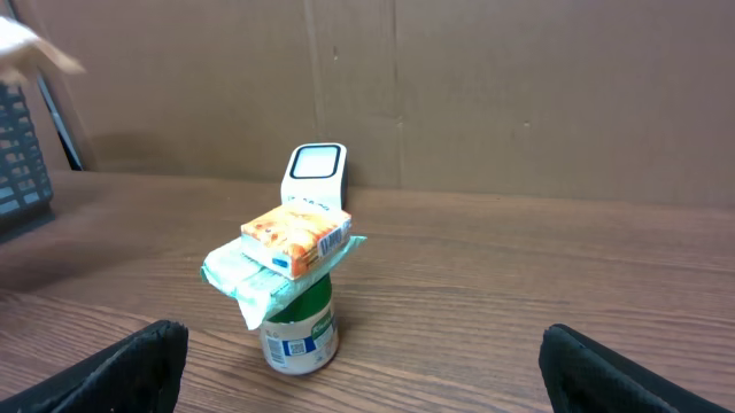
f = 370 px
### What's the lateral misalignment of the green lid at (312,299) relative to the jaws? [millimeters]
41 mm left, more or less.

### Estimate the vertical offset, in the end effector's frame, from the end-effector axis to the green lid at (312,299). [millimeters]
It's 116 mm down.

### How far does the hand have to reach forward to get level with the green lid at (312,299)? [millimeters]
Estimated 160 mm.

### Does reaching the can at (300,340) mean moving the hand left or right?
Left, judging by the image.

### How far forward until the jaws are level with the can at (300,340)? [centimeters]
About 15.0 cm, forward only.

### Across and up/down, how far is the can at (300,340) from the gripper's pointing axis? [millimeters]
Move 51 mm left and 148 mm down.

